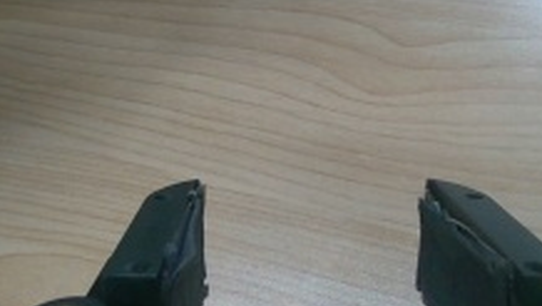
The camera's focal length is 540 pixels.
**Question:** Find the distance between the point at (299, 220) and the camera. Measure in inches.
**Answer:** About 5.9 in.

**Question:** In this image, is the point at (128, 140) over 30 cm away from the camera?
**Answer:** No.

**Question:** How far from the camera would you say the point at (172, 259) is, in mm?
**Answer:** About 76 mm.

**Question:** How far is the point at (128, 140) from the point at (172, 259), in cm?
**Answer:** About 11.6 cm.

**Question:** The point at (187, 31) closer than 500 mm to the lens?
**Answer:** Yes.

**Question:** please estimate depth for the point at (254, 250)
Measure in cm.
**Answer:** About 14.7 cm.

